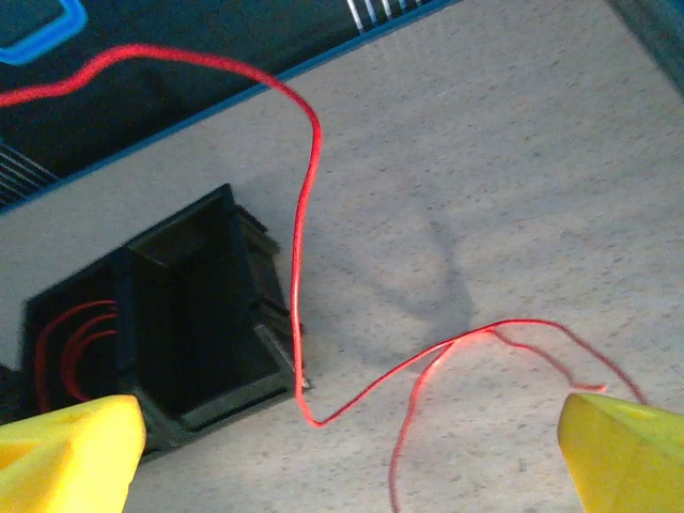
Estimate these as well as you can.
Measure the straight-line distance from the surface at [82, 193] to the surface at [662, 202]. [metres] 0.662 m or so.
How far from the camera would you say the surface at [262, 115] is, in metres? It's 0.505 m away.
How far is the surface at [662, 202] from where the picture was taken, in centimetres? 30.1 cm or so.
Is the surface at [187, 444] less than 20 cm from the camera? no
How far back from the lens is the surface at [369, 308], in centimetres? Estimated at 35.3 cm.
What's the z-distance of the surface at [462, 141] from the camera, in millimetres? It's 385 mm away.
